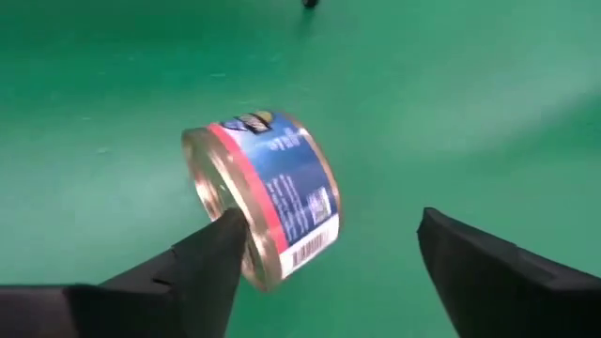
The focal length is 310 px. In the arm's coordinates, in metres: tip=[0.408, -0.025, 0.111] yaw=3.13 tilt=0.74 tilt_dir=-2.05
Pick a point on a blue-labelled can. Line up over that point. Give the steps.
Blue-labelled can: pixel (268, 192)
Going straight down, the gripper lands at: (312, 229)
Error right in the picture ≈ -0.021 m
Error up in the picture ≈ 0.013 m
Picture right, in the arm's axes = (cos(yaw), sin(yaw)) = (cos(3.13), sin(3.13)) = (-1.000, 0.012)
Picture up, in the arm's axes = (-sin(yaw), cos(yaw)) = (-0.012, -1.000)
Move = error right · picture right + error up · picture up = -0.021 · (-1.000, 0.012) + 0.013 · (-0.012, -1.000) = (0.021, -0.013) m
Target = tip + move = (0.408, -0.025) + (0.021, -0.013) = (0.429, -0.038) m
Distance to move = √(0.021² + (-0.013)²) = 0.025 m
Lined up already (within 0.02 m)? 0.025 ≥ 0.02, so no
